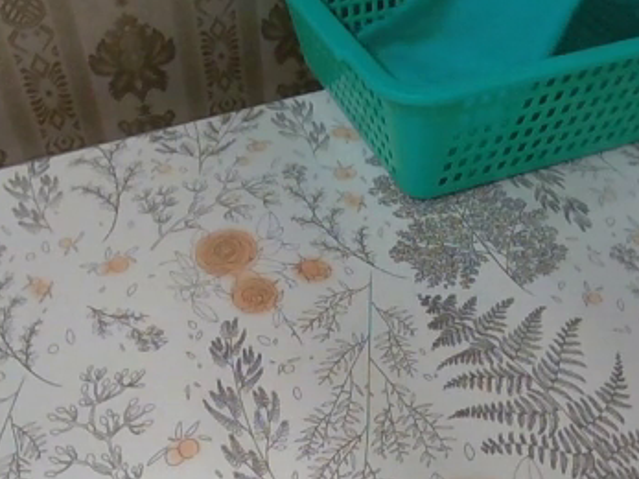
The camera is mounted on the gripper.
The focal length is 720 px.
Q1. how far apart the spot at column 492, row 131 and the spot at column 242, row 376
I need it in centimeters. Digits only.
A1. 20.1

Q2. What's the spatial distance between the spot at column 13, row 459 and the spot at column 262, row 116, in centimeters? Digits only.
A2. 30.7

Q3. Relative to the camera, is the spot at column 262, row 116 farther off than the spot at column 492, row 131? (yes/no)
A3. yes

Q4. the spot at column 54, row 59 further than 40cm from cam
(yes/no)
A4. yes

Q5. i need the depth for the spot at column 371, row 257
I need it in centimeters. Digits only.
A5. 43.8

